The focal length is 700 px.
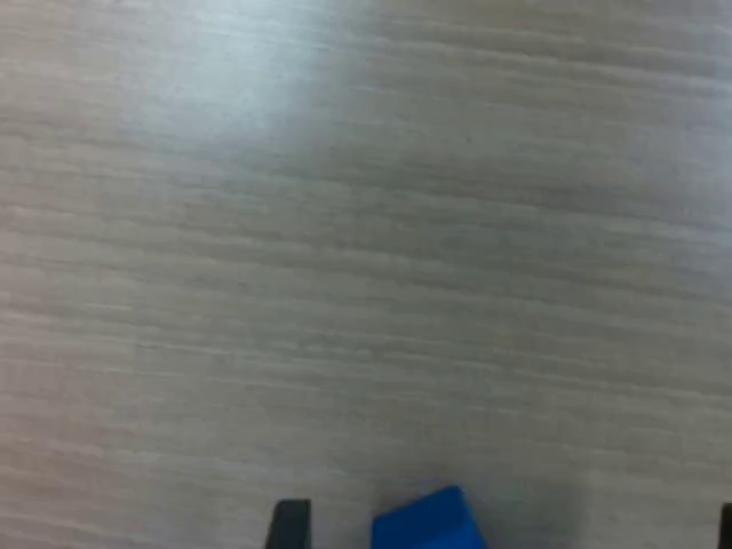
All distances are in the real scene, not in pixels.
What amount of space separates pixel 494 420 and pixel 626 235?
0.190 feet

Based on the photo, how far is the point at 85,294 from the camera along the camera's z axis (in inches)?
7.29

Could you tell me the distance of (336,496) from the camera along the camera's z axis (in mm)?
187

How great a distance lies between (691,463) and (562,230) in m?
0.069

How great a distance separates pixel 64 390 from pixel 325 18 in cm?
11.9

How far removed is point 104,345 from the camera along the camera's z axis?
18.6 cm

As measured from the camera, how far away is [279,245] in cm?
18.2

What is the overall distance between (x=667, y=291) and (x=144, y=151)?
138mm

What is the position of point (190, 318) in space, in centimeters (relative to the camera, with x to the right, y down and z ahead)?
(-4.6, 1.1, 18.4)

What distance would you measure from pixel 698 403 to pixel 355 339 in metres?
0.089

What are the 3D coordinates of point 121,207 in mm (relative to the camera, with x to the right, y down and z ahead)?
(-63, -18, 183)

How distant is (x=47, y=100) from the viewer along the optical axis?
181 mm

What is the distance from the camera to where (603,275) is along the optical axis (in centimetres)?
17.9

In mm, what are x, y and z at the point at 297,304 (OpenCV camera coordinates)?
(-18, 7, 183)

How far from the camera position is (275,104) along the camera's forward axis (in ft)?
0.587

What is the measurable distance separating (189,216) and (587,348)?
0.108 meters

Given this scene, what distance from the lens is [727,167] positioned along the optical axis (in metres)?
0.175

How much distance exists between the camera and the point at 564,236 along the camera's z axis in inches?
7.02
